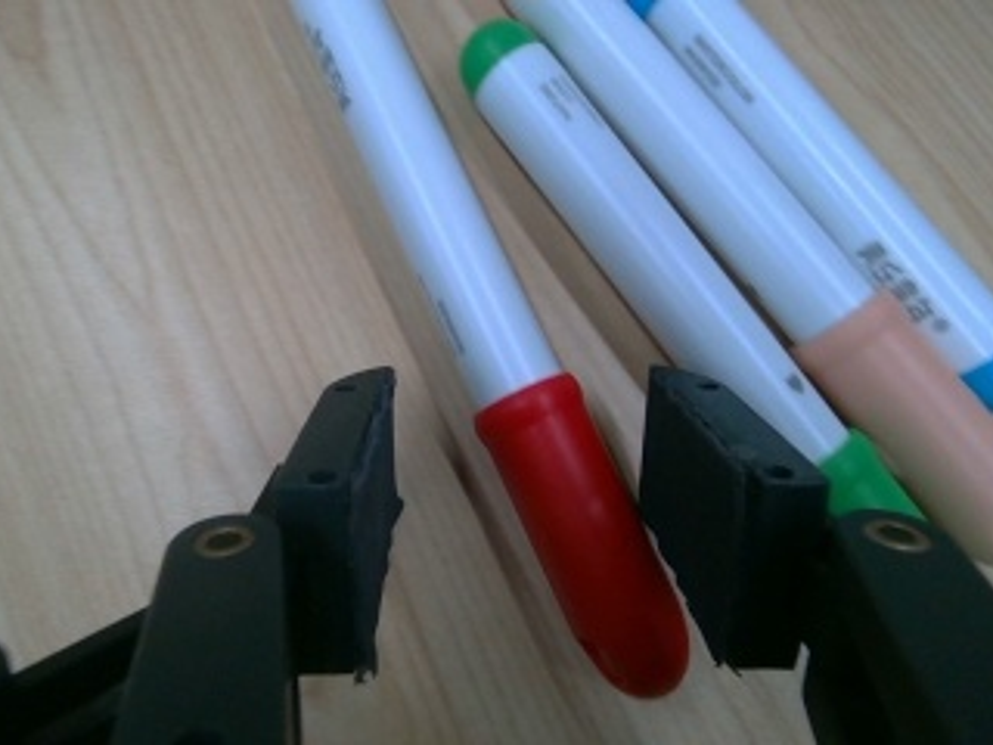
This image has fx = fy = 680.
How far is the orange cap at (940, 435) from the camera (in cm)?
10.3
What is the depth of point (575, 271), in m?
0.122
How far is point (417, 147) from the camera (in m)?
0.108
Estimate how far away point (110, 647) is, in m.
0.063
